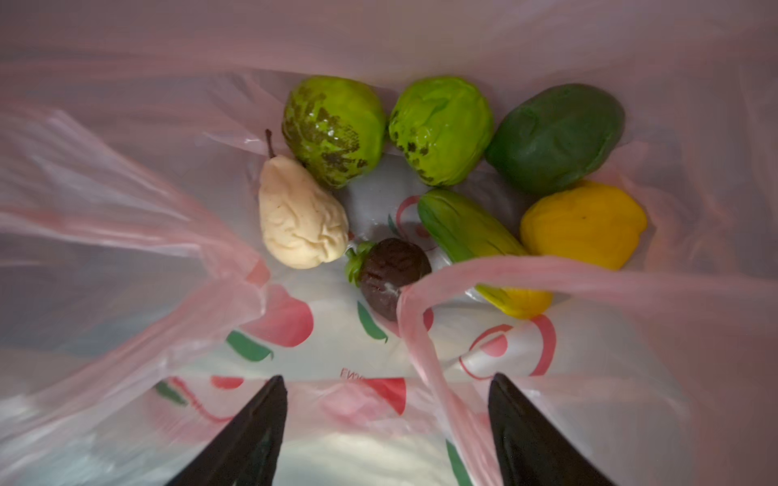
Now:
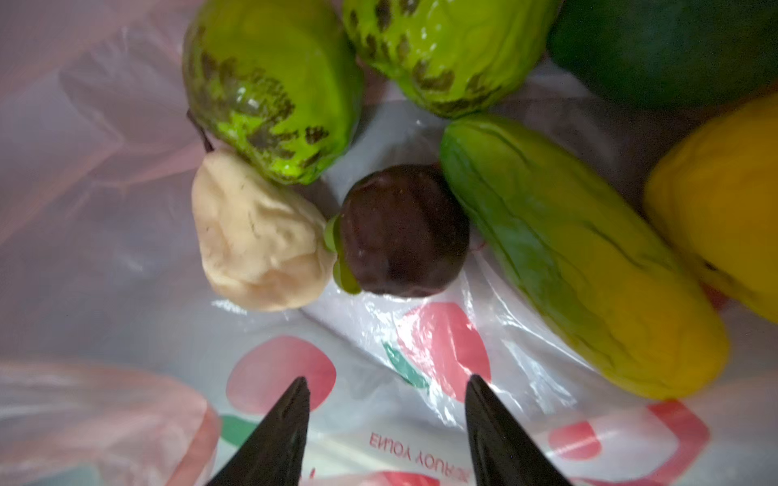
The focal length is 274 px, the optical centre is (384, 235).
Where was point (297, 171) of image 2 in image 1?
[343, 180]
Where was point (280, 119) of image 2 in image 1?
[350, 151]
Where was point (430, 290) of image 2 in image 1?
[407, 263]
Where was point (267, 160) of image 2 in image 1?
[329, 169]
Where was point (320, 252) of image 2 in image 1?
[340, 231]
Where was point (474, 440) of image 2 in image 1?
on the gripper
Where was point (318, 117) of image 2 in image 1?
[367, 156]
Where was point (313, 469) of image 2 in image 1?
hidden
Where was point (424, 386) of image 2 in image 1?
[380, 335]
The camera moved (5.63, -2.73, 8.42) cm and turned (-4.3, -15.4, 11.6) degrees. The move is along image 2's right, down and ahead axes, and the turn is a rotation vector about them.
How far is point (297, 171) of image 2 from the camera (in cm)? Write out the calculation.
Match in image 1: (343, 180)
Lens distortion: small
With the camera's turn undone = (343, 180) rotated by (4.3, 15.4, -11.6) degrees = (404, 161)
Shift in x = 404 − 297 = 107 px
Pixels from centre = 404 − 384 = 20 px
Depth = (focal length × move right − pixels from centre × move ahead) / shift = (274 × 5.63 − 20 × 8.42) / 107 = (1542.62 − 168.4) / 107 = 1374.22 / 107 = 12.8 cm
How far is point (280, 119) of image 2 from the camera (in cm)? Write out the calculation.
Match in image 1: (350, 151)
Lens distortion: small
With the camera's turn undone = (350, 151) rotated by (4.3, 15.4, -11.6) degrees = (405, 130)
Shift in x = 405 − 280 = 125 px
Pixels from centre = 405 − 384 = 21 px
Depth = (focal length × move right − pixels from centre × move ahead) / shift = (274 × 5.63 − 21 × 8.42) / 125 = (1542.62 − 176.82) / 125 = 1365.8 / 125 = 10.9 cm
